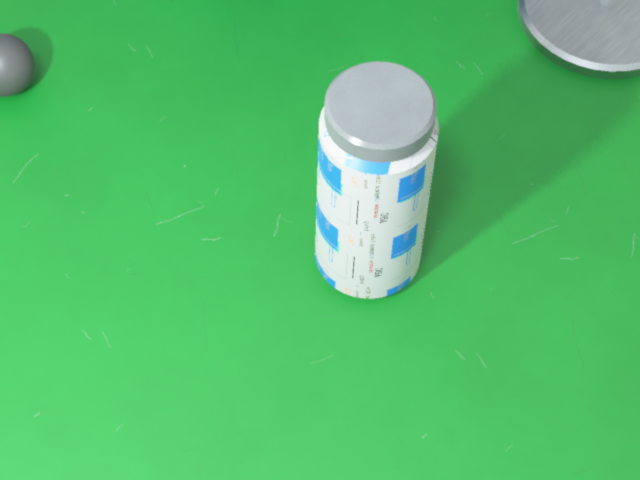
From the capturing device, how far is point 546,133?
36.16 inches

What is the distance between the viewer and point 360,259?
0.809 meters

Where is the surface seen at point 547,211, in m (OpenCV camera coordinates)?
(0.139, -0.017, 0.886)

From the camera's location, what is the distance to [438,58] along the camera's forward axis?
950mm

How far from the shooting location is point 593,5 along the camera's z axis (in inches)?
37.76

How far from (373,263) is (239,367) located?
0.097 metres

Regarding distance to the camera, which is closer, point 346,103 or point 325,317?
point 346,103

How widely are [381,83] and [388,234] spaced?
8.8 cm

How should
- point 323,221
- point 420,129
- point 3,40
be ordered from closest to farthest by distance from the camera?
point 420,129 → point 323,221 → point 3,40

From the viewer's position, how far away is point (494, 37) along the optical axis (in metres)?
0.961

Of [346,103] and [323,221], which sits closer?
[346,103]

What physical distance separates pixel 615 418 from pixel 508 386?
2.43 inches

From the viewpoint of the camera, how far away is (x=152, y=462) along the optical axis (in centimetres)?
79.1

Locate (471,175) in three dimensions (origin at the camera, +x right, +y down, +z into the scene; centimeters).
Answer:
(9.4, -4.0, 90.0)

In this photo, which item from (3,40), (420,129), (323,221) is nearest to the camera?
(420,129)

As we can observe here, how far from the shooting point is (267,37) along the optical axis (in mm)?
957

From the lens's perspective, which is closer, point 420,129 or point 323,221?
point 420,129

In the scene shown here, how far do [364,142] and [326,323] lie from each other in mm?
151

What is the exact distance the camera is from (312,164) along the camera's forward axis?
90.2 cm

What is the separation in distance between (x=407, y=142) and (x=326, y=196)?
0.072 metres

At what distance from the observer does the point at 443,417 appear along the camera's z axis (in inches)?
31.86

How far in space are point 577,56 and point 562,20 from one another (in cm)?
3.1

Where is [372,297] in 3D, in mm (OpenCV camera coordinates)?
(30, 33, 842)
